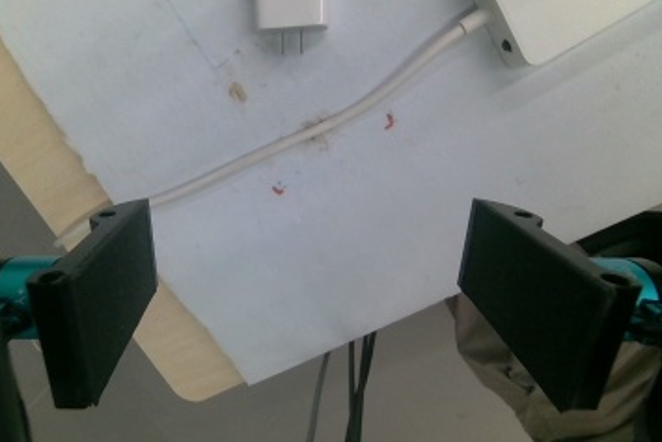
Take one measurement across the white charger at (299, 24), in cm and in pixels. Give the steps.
True span ≈ 4.5 cm
Edge pixels: (258, 24), (327, 24)
Span in pixels = 327 − 258 = 69 px
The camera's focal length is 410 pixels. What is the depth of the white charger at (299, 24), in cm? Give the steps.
Distance = focal length × true span / span in pixels = 410 × 4.5 / 69 = 26.7 cm
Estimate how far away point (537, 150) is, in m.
0.280
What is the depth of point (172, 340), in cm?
37.7
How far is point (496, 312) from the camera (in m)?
0.091
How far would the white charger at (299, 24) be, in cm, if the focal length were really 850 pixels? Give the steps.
Distance = focal length × true span / span in pixels = 850 × 4.5 / 69 = 55.4 cm
